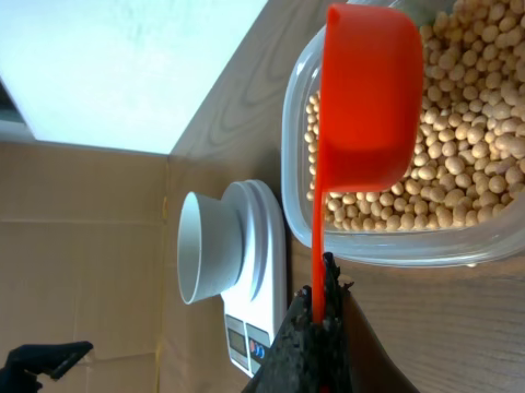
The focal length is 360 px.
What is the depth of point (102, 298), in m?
1.005
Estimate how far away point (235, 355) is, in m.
0.436
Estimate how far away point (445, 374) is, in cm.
19.4
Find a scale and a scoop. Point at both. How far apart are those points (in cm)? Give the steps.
Scale: at (255, 298), depth ~ 37.0 cm
Scoop: at (372, 59), depth ~ 10.3 cm
Offset across the image ~ 16.7 cm
Depth offset = 37.0 - 10.3 = 26.7 cm
Total distance = sqrt(offset across the image**2 + depth offset**2) = sqrt(16.7**2 + 26.7**2) = 31.5 cm
